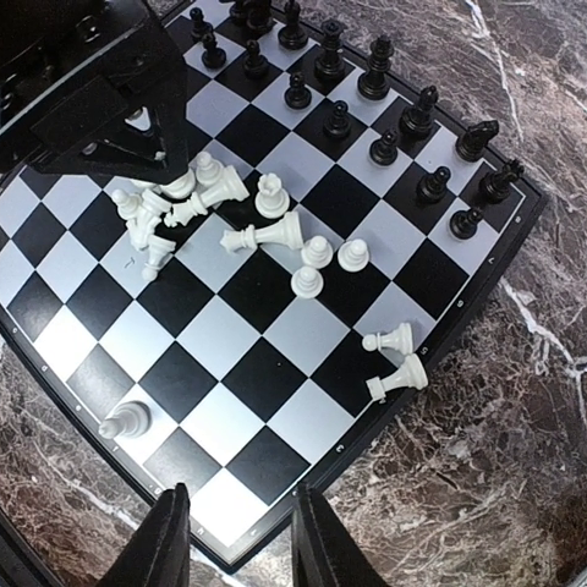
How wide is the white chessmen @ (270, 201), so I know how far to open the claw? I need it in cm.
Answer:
About 1.6 cm
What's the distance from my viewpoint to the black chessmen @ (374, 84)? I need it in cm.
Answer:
About 21.1 cm
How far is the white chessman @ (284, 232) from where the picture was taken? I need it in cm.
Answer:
About 20.0 cm
